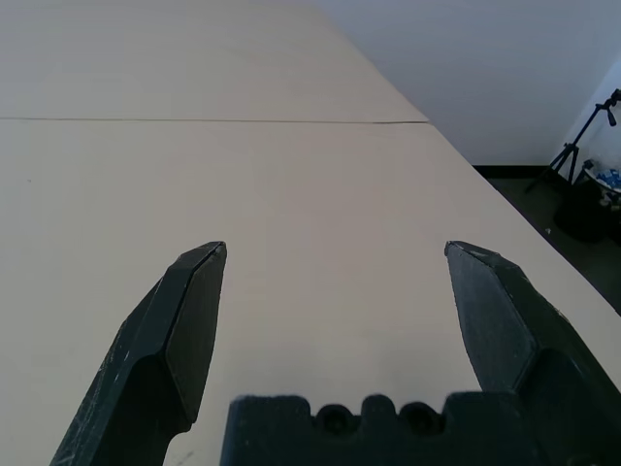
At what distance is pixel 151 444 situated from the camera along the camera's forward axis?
2.89 inches

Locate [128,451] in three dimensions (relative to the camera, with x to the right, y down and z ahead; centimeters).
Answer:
(-3.0, 3.8, 6.5)

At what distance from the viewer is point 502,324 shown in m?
0.088

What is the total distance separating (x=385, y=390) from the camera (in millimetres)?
173

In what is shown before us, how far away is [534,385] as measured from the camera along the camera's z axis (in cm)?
7.9

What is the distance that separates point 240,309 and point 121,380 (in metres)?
0.133

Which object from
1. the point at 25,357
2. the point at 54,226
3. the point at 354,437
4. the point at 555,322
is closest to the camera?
the point at 354,437

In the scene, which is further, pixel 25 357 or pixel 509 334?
pixel 25 357

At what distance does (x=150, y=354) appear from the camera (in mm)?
72

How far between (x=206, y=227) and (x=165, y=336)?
6.87 inches

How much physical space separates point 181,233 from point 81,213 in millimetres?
68

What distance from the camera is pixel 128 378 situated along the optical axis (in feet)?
0.223

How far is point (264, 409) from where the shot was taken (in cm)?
6.0

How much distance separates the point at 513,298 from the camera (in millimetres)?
85

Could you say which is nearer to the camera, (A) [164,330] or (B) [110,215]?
(A) [164,330]

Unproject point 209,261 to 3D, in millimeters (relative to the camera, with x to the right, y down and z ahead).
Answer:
(-26, 8, 104)

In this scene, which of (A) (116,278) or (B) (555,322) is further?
(A) (116,278)

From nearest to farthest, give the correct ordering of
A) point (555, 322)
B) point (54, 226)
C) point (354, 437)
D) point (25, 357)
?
point (354, 437) < point (555, 322) < point (25, 357) < point (54, 226)

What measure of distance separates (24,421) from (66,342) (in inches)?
1.40

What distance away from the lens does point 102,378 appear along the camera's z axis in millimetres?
68

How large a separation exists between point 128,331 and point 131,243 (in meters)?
0.165

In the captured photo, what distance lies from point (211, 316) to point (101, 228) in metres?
0.167

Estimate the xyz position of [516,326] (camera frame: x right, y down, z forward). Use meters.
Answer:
(0.046, 0.020, 0.082)
